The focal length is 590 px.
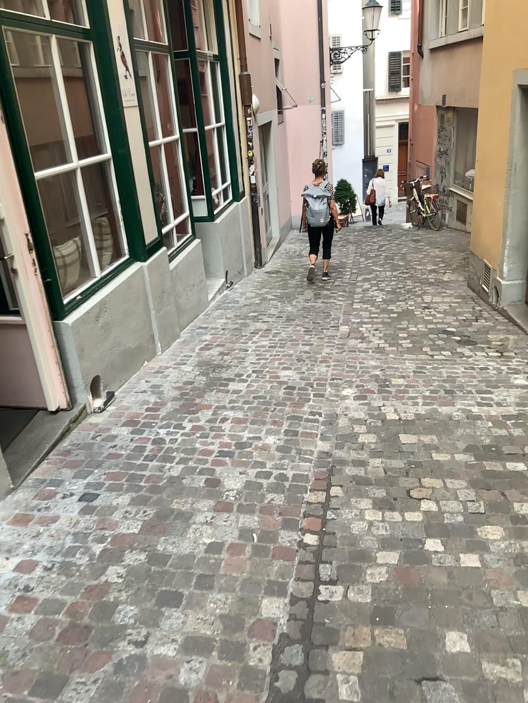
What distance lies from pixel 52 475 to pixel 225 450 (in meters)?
0.90

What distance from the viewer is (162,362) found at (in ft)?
15.0

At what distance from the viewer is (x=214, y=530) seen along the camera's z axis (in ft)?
8.20

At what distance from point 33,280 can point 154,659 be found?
7.06ft

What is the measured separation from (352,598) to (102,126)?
348cm

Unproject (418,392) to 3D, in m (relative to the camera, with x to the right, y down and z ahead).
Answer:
(1.03, 0.33, 3.90)

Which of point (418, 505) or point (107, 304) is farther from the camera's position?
point (107, 304)

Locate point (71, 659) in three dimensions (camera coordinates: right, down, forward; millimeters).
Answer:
(-602, 994, 1844)

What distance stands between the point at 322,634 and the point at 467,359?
303cm

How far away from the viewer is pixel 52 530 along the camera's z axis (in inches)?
98.4

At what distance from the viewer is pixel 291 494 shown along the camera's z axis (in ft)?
9.09

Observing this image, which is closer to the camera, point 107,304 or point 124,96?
point 107,304

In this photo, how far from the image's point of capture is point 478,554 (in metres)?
2.27

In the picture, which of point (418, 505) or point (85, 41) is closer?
point (418, 505)

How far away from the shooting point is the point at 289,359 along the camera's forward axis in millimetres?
4594

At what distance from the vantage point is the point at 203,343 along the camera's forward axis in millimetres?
4992

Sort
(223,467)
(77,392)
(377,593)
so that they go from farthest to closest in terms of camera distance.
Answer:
(77,392)
(223,467)
(377,593)

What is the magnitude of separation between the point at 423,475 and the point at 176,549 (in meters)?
1.26

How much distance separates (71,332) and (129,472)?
0.99m

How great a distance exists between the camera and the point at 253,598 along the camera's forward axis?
2.10m

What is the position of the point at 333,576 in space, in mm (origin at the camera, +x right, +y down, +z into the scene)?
(262, 875, 2197)

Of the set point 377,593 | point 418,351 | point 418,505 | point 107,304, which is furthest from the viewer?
point 418,351

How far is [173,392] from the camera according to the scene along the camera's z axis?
3996mm
